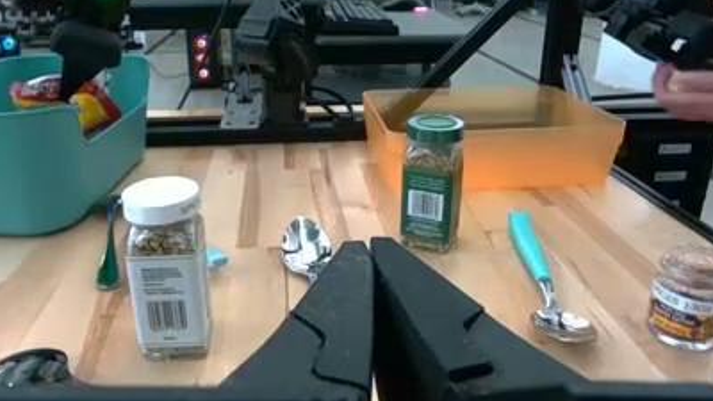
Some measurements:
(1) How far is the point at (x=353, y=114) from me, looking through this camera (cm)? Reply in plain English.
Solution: The distance between the lens and the point at (x=353, y=114) is 78.7 cm.
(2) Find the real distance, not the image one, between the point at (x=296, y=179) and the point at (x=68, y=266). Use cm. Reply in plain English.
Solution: The direct distance between the point at (x=296, y=179) and the point at (x=68, y=266) works out to 25.7 cm.
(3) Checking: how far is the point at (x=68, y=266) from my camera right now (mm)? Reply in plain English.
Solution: In this image, the depth of the point at (x=68, y=266) is roughly 456 mm.
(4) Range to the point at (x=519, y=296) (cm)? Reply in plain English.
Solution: From the viewpoint of this photo, the point at (x=519, y=296) is 43.5 cm away.
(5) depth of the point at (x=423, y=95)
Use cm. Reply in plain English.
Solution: The distance from the camera to the point at (x=423, y=95) is 75.1 cm.
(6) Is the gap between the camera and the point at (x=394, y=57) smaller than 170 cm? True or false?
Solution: true
